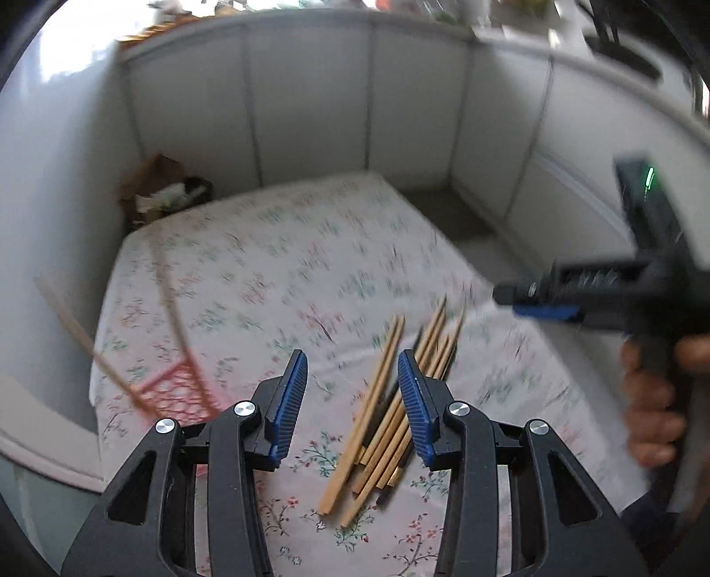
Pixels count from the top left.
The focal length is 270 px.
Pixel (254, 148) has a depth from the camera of 771 mm.
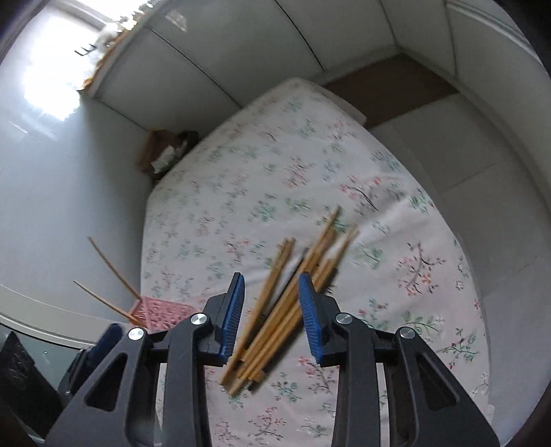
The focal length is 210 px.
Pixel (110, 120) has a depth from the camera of 623 mm.
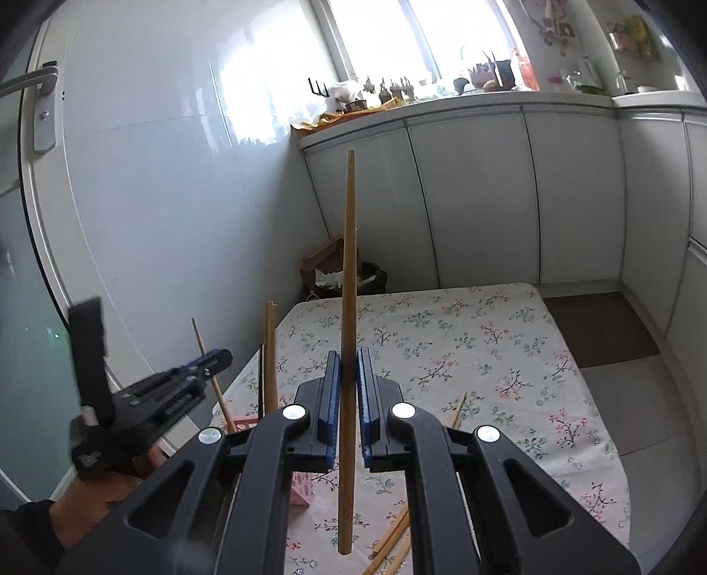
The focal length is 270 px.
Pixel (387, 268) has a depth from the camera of 1036 mm.
